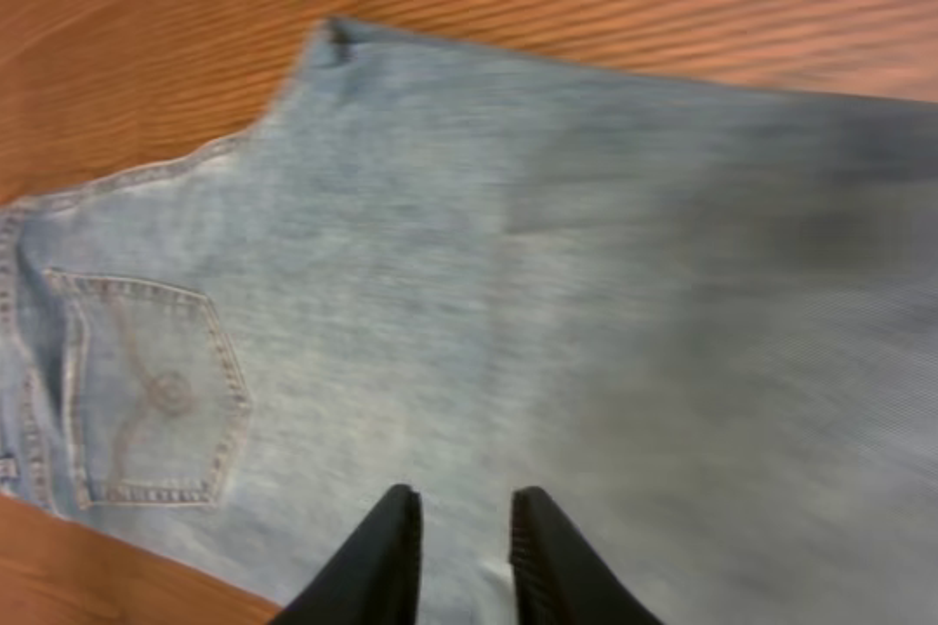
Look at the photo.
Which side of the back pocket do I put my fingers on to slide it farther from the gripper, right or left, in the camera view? right
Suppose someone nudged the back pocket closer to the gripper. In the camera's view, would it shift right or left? right
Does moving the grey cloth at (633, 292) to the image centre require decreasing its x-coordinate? yes
